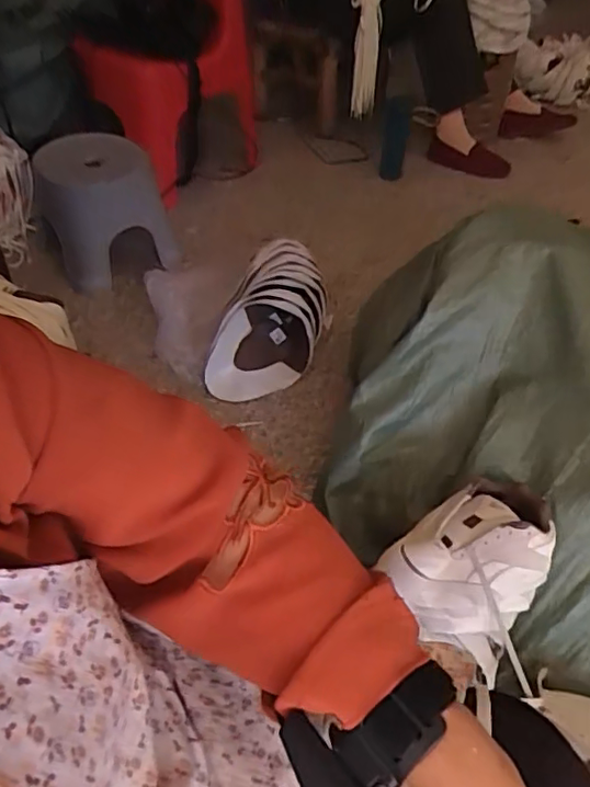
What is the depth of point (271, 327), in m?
1.08
